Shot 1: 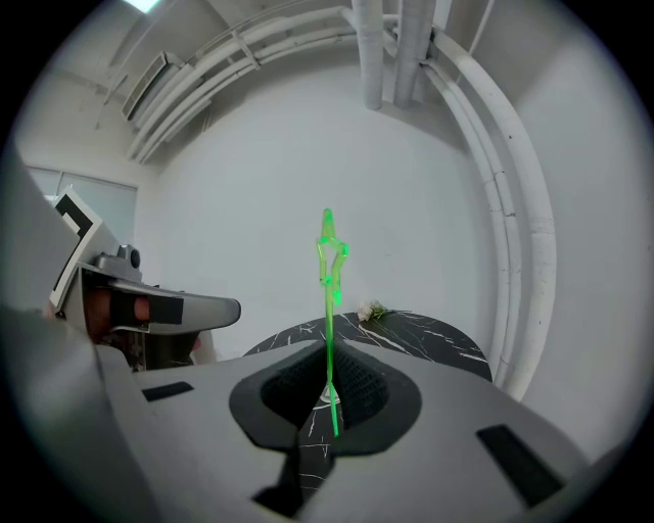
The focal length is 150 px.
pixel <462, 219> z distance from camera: 29 in
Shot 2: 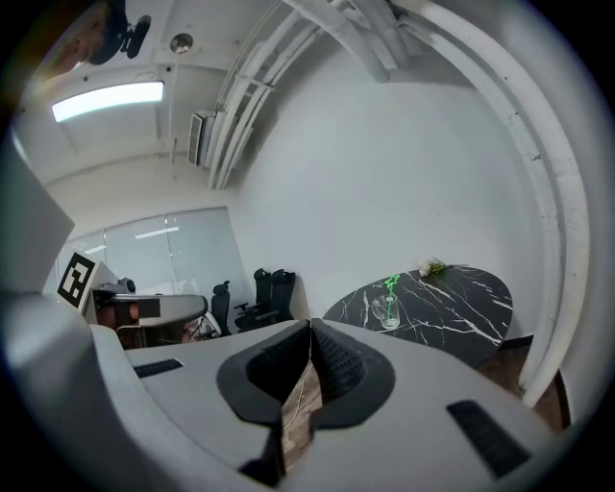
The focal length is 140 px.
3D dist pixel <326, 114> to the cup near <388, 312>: 62 in
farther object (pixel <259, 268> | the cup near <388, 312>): pixel <259, 268>
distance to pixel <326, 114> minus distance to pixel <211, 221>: -53 in
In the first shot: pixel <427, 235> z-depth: 31 in
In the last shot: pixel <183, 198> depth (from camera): 82 in
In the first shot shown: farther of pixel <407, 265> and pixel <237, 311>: pixel <407, 265>
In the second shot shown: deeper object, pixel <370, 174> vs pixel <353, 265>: pixel <353, 265>
